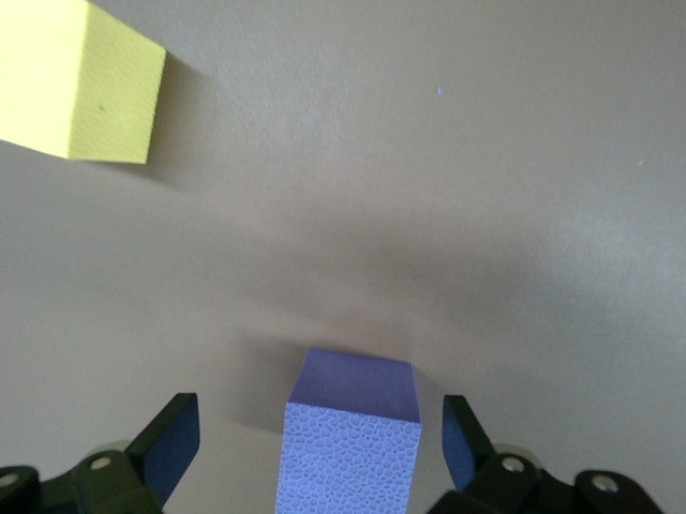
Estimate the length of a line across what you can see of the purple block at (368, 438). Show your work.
Real span ~ 6.0 cm
Edges: (283, 429), (419, 444)
Span in pixels = sqrt((419 - 283)**2 + (444 - 429)**2) = 137 px
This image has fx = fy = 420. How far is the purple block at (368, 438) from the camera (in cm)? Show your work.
Depth = focal length * real span / span in pixels = 420 * 6.0 / 137 = 18.4 cm
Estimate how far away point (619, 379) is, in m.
0.230
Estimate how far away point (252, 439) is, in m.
0.251
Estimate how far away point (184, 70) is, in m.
0.211
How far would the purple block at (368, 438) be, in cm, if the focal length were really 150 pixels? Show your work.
Depth = focal length * real span / span in pixels = 150 * 6.0 / 137 = 6.6 cm
